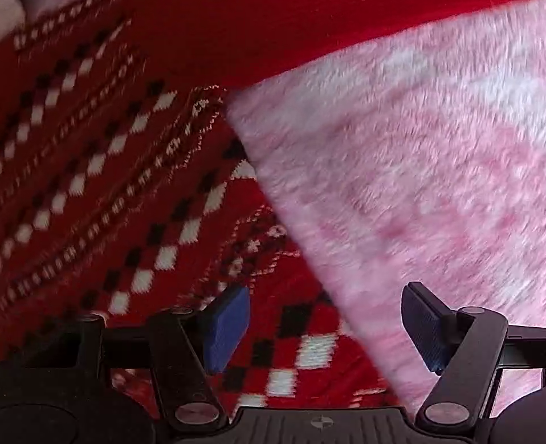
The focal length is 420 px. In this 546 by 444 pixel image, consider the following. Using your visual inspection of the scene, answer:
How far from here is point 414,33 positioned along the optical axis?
0.700 feet

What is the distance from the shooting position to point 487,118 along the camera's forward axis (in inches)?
7.35

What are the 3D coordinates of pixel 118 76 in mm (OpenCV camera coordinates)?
(-111, -101, 282)

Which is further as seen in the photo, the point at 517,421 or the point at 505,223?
the point at 505,223

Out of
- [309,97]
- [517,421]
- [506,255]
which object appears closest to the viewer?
[517,421]

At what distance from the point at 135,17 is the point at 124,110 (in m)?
0.087

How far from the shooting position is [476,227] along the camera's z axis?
17.6 centimetres

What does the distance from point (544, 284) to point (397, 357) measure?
0.072m

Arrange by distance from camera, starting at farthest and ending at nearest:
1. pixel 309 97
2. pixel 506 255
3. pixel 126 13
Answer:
pixel 126 13 → pixel 309 97 → pixel 506 255

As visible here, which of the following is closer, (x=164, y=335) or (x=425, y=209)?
(x=164, y=335)

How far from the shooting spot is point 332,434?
0.186 ft

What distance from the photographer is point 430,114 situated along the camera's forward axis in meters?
0.198

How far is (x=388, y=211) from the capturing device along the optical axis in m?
0.192

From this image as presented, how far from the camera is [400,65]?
0.211m

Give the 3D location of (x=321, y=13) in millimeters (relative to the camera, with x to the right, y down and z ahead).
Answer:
(27, -126, 238)

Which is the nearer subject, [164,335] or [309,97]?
[164,335]

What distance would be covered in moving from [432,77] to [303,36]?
0.265ft

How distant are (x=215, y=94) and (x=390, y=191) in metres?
0.119

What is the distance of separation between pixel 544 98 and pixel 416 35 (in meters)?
0.078

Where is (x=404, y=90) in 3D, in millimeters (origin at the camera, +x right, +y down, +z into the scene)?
(67, -67, 206)

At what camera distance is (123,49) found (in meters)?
0.288

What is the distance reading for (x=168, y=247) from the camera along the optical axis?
0.227 metres

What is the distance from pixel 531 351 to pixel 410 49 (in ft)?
0.595
